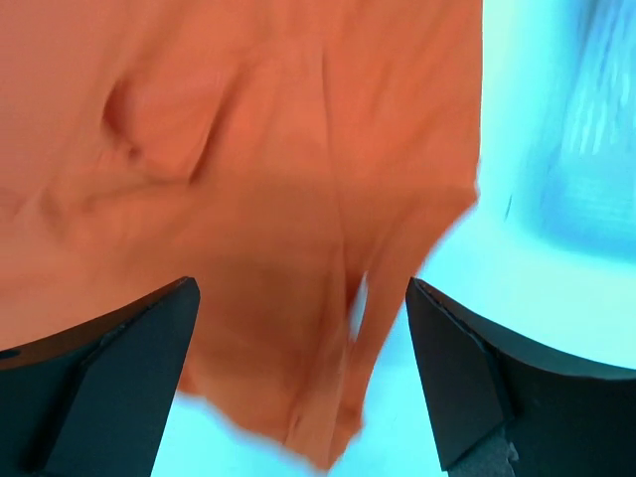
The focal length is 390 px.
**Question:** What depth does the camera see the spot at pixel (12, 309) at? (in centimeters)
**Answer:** ~23.5 centimeters

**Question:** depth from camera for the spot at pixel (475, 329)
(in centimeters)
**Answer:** ~9.4 centimeters

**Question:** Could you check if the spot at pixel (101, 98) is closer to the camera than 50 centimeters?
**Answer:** yes

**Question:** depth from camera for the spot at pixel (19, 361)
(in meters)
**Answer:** ~0.069 meters

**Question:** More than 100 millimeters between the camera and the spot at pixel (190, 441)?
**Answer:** yes

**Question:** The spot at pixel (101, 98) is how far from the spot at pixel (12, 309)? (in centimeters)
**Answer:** ~14.0 centimeters

